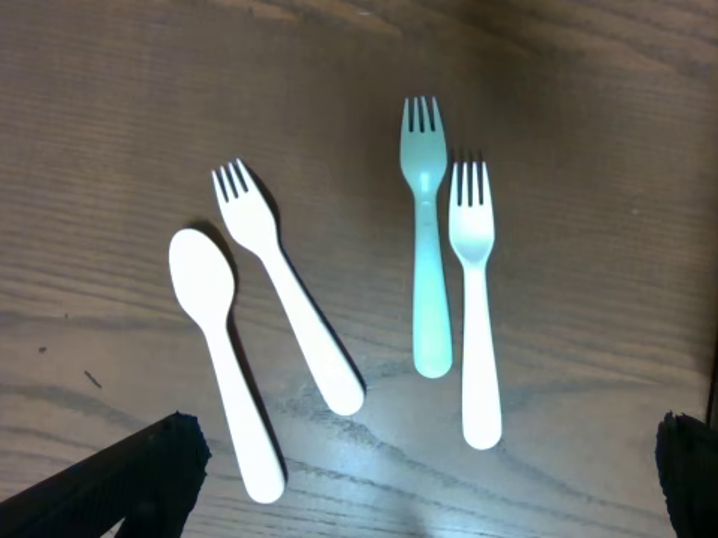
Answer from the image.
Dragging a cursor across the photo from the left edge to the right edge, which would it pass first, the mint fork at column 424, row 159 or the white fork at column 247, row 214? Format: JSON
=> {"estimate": "the white fork"}
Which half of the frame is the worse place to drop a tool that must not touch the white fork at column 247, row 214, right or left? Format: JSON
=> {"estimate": "left"}
